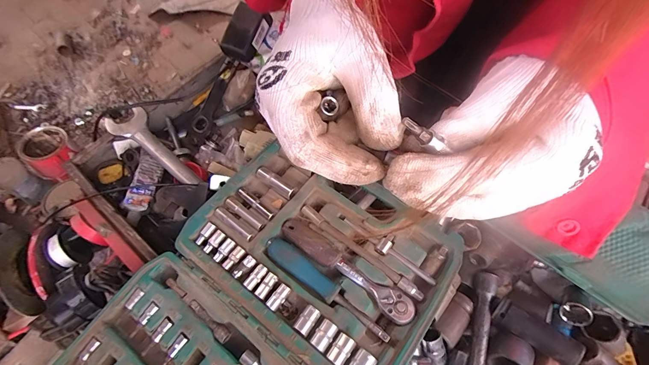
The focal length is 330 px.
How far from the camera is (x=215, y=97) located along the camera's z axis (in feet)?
1.57

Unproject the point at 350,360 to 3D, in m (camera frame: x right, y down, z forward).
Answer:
(0.023, 0.156, 0.292)

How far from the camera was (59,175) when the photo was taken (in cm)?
108.3

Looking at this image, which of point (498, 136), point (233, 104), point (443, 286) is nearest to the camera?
point (498, 136)

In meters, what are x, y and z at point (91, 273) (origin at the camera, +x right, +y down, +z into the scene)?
(-0.265, 0.104, 0.378)

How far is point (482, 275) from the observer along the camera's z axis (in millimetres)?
380

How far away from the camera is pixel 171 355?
0.30m

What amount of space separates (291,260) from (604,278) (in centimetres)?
30.3

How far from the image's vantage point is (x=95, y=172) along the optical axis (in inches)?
17.69

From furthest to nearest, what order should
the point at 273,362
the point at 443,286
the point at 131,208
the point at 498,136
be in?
the point at 131,208 > the point at 443,286 > the point at 273,362 > the point at 498,136

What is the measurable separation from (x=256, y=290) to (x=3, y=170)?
104.0cm

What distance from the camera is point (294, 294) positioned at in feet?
1.06

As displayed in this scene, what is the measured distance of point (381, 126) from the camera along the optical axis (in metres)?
0.18

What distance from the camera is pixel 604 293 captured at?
32.2cm

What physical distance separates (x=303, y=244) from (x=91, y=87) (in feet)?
4.80

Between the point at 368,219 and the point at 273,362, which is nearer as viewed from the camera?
the point at 273,362

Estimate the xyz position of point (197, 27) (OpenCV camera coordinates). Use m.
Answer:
(-0.624, -0.761, 1.639)

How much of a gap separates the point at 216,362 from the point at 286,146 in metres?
0.22

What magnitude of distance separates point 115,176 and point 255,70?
0.25 metres

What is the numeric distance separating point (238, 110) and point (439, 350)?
41.8cm

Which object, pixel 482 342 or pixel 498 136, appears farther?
pixel 482 342

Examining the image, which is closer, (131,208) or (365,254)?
(365,254)

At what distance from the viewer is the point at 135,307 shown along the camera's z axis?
0.32m
